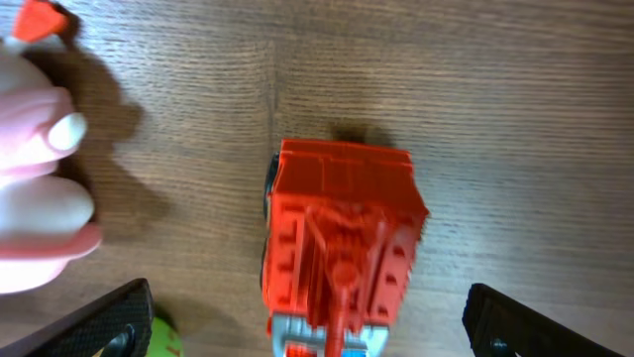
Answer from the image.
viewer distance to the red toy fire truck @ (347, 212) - 8.7 cm.
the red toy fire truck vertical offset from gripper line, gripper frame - 2.6 cm up.
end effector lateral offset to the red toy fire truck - 0.9 cm to the right.
